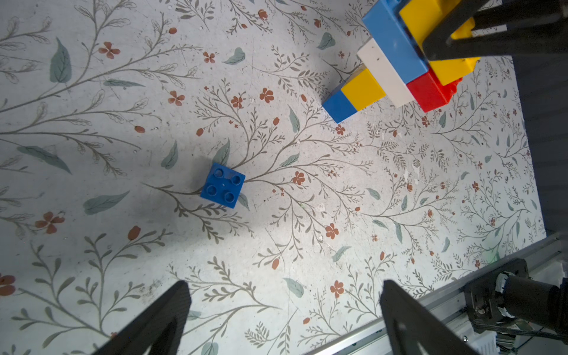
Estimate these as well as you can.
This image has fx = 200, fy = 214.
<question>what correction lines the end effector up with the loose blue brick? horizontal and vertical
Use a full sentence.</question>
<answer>Relative to where the gripper currently aims, the loose blue brick lies 5.4 centimeters left and 0.0 centimeters up.</answer>
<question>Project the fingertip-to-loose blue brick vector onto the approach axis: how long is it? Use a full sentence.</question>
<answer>The approach depth from the fingertips to the loose blue brick is about 9.5 centimeters.</answer>
